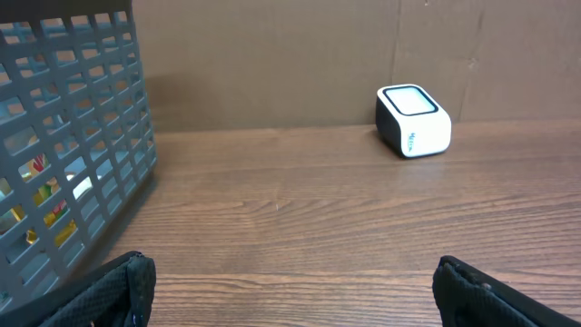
Operator: How much do the fingers need to go left or right to get in line with the grey basket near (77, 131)? Roughly is fine.
Robot: 8 in to the left
Operator: How far does the hand have to reach forward to get level with the grey basket? Roughly is fine.
Robot: 7 in
